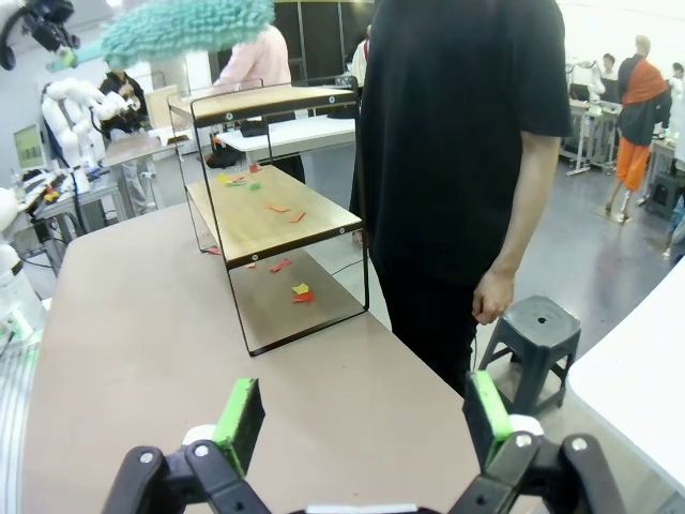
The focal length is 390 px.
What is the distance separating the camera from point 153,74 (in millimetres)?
5240

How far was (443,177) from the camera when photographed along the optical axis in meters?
0.580

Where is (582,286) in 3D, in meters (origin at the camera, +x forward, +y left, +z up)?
(1.956, -1.403, -0.117)

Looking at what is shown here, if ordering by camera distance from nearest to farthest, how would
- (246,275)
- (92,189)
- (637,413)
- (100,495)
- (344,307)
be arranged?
(100,495) → (637,413) → (344,307) → (246,275) → (92,189)

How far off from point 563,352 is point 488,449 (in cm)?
128.5

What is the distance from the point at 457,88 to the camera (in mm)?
504

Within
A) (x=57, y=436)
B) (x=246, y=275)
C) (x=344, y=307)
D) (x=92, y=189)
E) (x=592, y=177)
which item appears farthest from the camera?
(x=592, y=177)

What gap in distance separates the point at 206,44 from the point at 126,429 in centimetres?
56.8

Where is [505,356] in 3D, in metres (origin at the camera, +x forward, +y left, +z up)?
(1.532, -0.701, -0.385)

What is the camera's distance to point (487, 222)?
58.7 cm

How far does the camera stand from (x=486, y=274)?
613 millimetres

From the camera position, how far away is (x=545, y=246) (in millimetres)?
2382

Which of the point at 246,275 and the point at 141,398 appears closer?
the point at 141,398

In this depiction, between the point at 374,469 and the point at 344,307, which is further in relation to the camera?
the point at 344,307

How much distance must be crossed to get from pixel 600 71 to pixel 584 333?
3.811m

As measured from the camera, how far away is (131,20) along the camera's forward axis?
0.460 metres

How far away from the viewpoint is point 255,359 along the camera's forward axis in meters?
0.551

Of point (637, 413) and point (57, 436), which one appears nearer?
point (637, 413)

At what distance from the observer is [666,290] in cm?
58.5

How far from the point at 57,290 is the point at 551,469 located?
101.2 centimetres

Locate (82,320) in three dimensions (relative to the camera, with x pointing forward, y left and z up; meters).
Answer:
(0.652, 0.524, -0.109)

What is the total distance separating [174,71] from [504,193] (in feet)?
21.542

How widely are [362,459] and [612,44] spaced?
237.21 inches
